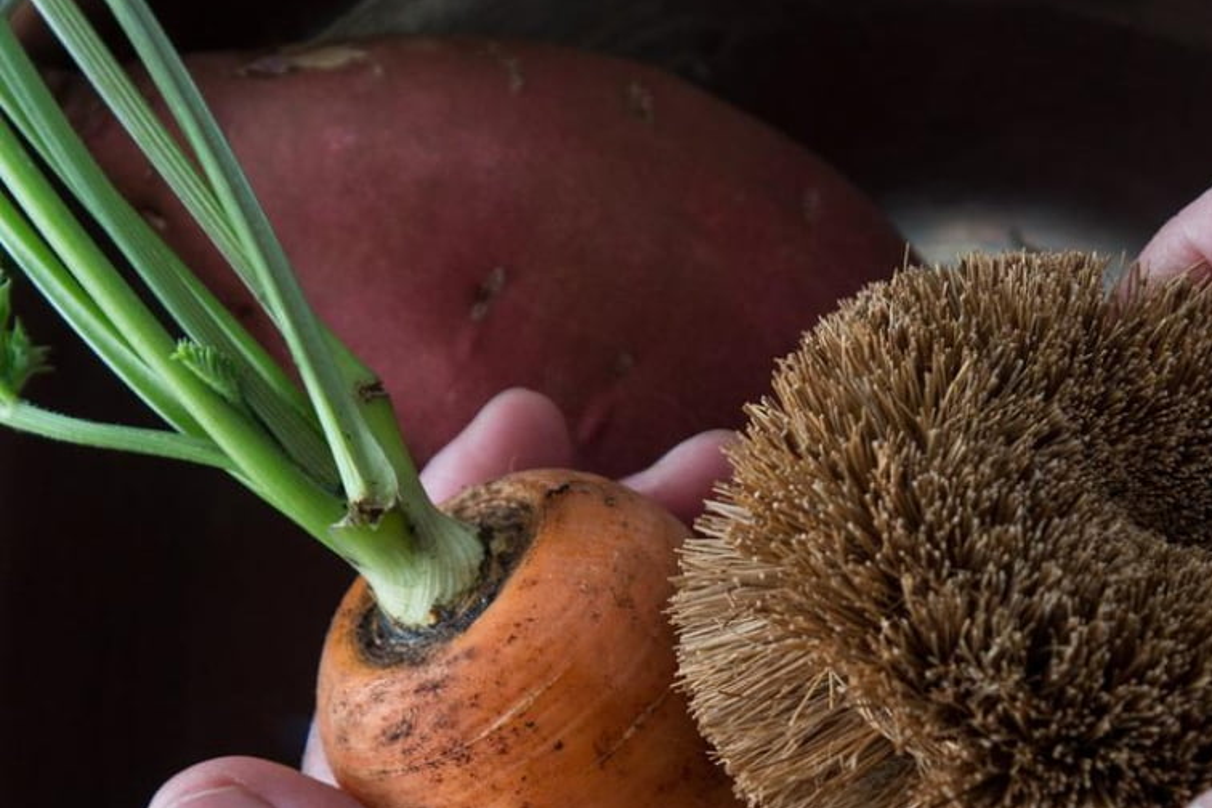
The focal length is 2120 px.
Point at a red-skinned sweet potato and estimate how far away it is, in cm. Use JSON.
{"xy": [533, 228], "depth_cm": 29.5}
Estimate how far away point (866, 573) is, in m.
0.21
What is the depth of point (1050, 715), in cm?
20.3
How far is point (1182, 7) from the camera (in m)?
0.33
